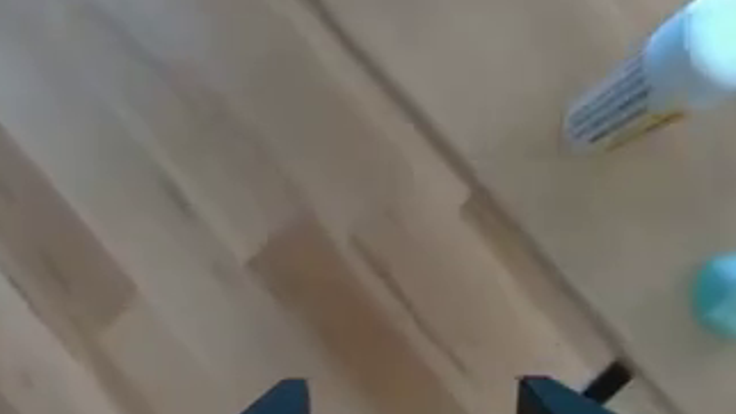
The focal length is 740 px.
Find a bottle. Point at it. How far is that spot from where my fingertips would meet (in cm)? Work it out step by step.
Where the fingertips would meet: pixel (427, 407), depth ~ 10.9 cm
Bottle: pixel (714, 51), depth ~ 12.6 cm
Ahead = object depth - fingertip depth = 12.6 - 10.9 = 1.7 cm
Right of the fingertips ~ 5.1 cm
Down from the fingertips ~ -5.8 cm
Total distance = sqrt(ahead**2 + right**2 + down**2) = sqrt(1.7**2 + 5.1**2 + (-5.8)**2) = 7.9 cm
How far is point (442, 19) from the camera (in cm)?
19.9
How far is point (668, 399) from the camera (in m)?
0.199
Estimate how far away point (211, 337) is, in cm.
33.9
